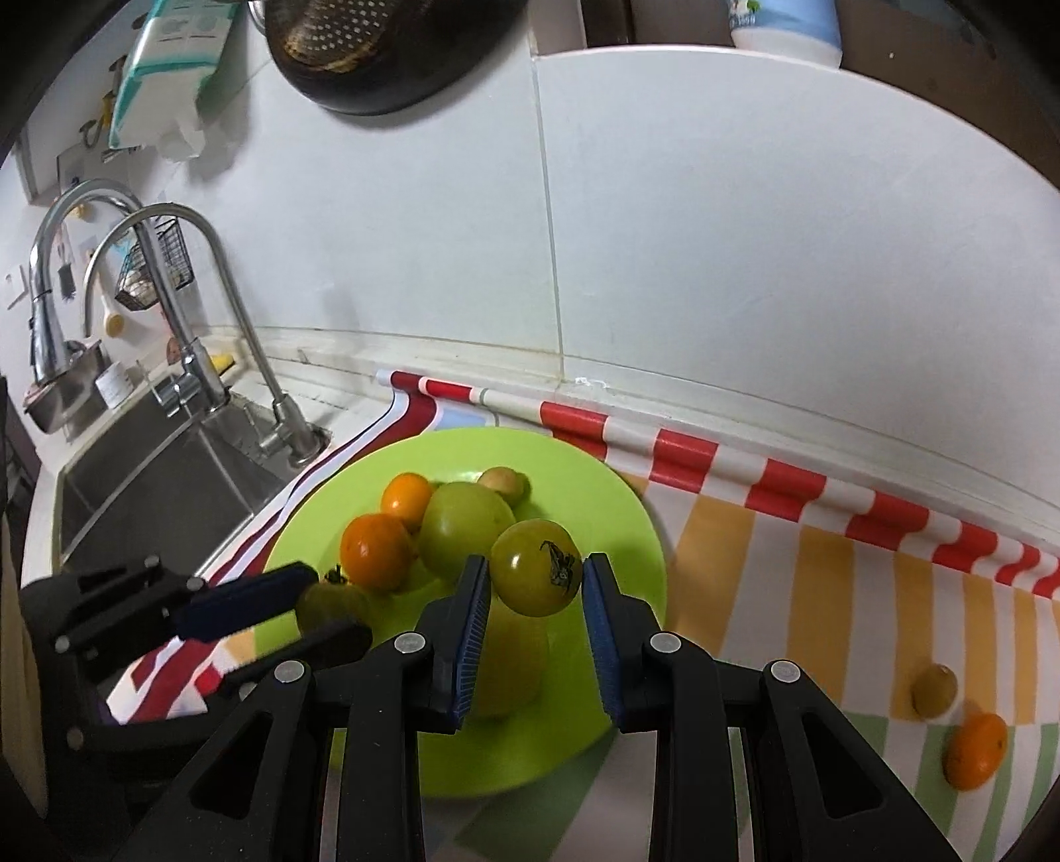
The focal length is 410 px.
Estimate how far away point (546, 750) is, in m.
0.126
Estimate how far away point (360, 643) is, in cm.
11.4
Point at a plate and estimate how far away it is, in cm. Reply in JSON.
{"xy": [495, 755], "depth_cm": 12.7}
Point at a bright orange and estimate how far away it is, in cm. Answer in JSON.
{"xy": [377, 552], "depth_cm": 18.4}
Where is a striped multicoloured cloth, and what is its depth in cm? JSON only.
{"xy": [859, 585], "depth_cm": 16.9}
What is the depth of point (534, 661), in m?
0.137
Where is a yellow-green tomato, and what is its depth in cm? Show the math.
Location: (535, 561)
Edge pixels: (535, 519), (535, 616)
Size in pixels = 616 - 519 = 97 px
Real size ≈ 2.9 cm
Depth = focal length × real size / size in pixels = 410 × 2.9 / 97 = 12.3 cm
